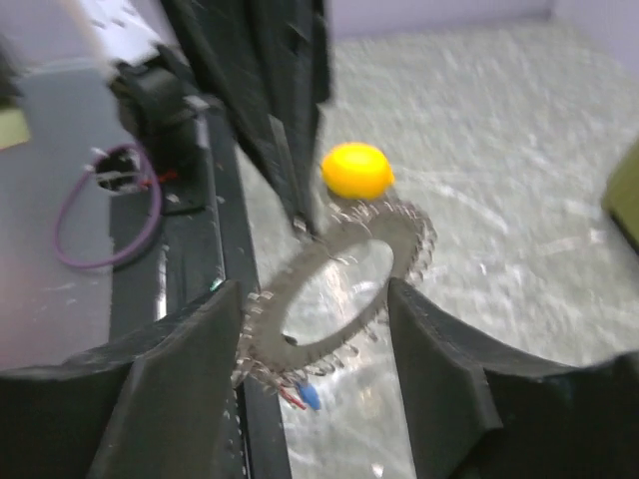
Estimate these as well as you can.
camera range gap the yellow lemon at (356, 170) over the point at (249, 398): 9.7 cm
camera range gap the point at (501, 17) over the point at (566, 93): 16.8 cm
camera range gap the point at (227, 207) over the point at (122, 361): 42.6 cm
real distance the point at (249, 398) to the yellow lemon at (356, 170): 27.4 cm
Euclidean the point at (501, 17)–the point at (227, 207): 72.5 cm
